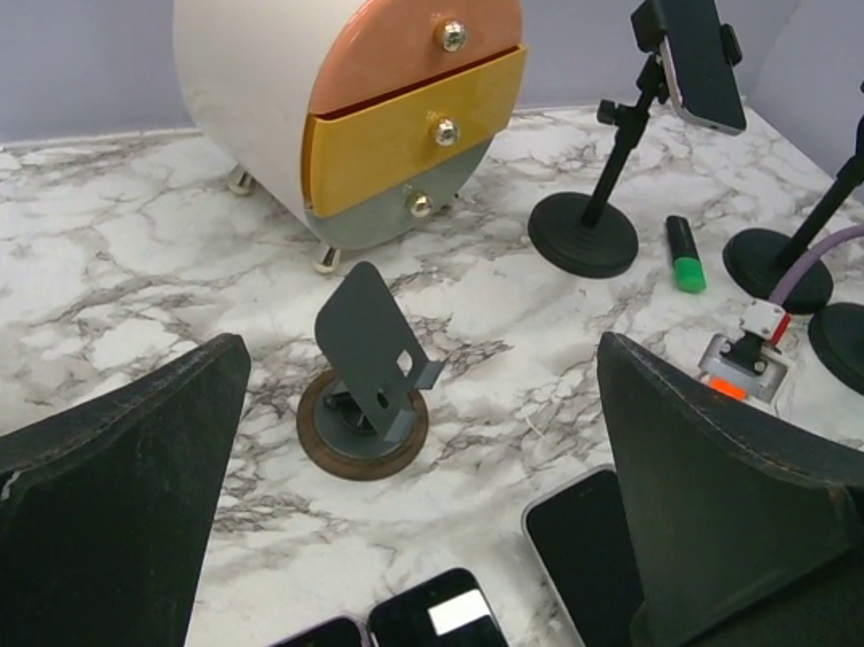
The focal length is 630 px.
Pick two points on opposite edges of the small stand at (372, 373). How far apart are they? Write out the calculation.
Actual span ≈ 13.1 cm
Endpoints: (351, 478), (390, 292)
Span in the image = √((390 - 351)² + (478 - 292)²) = 190 px
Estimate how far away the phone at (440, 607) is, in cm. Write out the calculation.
Actual span ≈ 6.7 cm
Endpoints: (375, 607), (488, 607)
Span in the image = 488 - 375 = 113 px
Distance = focal length × actual span / span in the image = 630 × 6.7 / 113 = 37.4 cm
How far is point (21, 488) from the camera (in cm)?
7.0
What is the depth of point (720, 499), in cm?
8.3
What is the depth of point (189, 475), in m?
0.115
